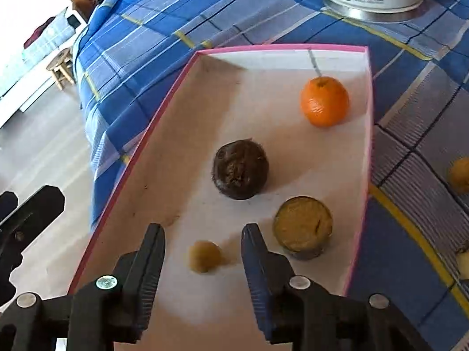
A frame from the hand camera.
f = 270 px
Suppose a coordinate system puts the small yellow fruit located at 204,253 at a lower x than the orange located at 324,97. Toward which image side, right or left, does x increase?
right
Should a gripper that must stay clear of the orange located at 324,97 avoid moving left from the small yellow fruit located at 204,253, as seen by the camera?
no
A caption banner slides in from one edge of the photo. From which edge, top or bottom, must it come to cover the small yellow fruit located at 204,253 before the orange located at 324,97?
bottom
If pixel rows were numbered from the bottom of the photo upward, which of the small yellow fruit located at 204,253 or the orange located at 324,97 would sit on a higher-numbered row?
the orange
